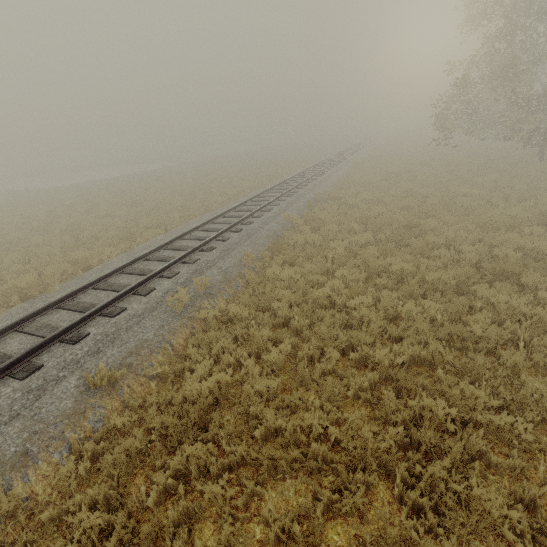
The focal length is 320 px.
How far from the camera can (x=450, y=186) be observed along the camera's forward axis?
687 inches

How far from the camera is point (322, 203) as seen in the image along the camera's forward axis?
1774 centimetres

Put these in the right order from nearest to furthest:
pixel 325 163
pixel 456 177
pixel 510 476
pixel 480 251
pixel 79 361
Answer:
1. pixel 510 476
2. pixel 79 361
3. pixel 480 251
4. pixel 456 177
5. pixel 325 163

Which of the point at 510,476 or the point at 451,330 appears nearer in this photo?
the point at 510,476

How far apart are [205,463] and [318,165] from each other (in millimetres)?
28645

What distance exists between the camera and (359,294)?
25.8ft

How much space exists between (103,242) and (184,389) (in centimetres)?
1097

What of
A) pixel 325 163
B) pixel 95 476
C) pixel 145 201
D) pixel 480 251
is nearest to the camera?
pixel 95 476

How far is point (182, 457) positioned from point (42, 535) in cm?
185

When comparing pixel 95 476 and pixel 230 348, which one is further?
pixel 230 348

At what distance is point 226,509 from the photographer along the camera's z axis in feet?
12.4

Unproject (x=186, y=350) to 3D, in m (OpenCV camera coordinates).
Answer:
(-1.93, 1.70, 6.96)

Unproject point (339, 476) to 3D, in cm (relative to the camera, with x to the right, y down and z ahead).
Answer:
(89, 277, 431)

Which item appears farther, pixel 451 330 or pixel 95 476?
pixel 451 330

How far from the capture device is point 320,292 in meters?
8.11

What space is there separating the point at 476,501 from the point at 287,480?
2.24 meters

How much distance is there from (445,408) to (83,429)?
5.70 meters

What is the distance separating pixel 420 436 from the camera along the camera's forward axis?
4619 mm

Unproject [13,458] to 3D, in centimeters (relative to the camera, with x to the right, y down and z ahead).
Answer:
(-371, 263, 439)

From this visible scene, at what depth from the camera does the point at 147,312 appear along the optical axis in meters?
7.79

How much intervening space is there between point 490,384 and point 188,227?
42.2 ft
